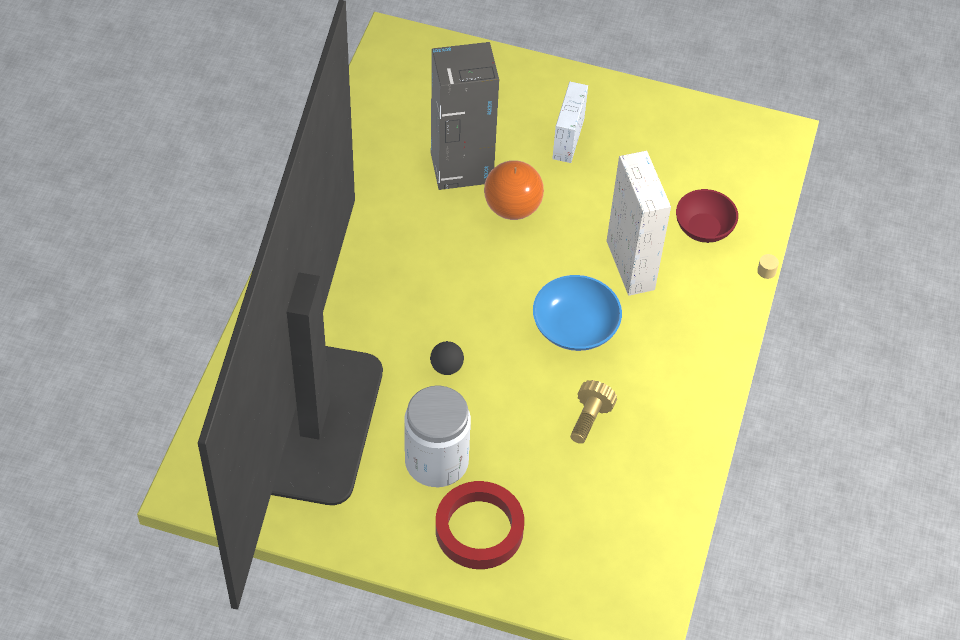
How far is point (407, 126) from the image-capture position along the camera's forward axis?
2465 mm

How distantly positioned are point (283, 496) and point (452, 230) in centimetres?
45.7

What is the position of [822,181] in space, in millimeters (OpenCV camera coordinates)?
(658, -266, 3378)

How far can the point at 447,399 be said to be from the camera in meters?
2.072

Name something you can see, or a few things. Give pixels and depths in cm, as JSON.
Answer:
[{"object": "bowl", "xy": [577, 312], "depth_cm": 229.0}, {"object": "box", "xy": [638, 222], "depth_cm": 219.1}]

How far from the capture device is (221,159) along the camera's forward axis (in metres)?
3.365

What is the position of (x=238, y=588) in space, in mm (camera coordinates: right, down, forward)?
(-267, 297, 1943)

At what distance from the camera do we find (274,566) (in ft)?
9.465

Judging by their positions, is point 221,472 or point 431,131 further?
point 431,131

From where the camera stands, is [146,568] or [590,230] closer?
[590,230]

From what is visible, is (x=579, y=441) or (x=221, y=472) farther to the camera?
(x=579, y=441)

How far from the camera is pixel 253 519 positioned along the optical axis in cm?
196.2

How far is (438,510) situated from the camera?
6.881 ft

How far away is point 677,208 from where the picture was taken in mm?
2357

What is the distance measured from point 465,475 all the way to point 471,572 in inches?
5.16

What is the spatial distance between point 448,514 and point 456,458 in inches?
2.66

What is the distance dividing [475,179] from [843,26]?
1.486 m

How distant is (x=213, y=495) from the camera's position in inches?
68.65
